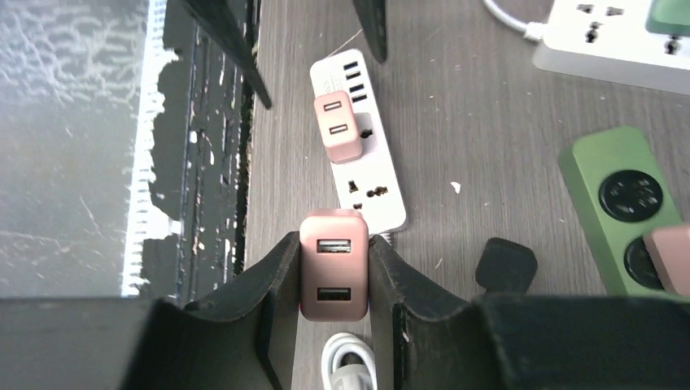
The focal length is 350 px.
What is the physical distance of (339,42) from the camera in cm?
33.8

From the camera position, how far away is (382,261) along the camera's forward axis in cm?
10.9

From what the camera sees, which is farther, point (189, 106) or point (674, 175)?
point (189, 106)

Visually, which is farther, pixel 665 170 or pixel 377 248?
pixel 665 170

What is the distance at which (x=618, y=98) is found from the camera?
0.27 metres

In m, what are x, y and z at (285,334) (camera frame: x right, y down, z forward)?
(-0.017, 0.041, 0.107)

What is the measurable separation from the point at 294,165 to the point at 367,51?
127 mm

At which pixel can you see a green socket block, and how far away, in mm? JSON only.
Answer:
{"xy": [622, 204], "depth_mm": 232}

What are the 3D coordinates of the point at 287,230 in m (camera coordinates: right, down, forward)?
(-0.049, 0.028, 0.323)

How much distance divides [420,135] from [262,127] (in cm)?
15.2

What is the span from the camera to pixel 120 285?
35.6cm

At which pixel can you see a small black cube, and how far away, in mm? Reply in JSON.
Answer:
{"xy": [504, 263], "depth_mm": 239}

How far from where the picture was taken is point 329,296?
0.424 feet

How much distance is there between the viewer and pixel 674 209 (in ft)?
0.74

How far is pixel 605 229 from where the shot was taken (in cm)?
23.5

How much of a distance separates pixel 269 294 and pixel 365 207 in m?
0.20

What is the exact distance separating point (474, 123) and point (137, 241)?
1.133ft

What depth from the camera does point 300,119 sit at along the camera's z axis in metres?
0.34

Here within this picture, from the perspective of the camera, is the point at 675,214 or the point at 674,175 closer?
the point at 675,214
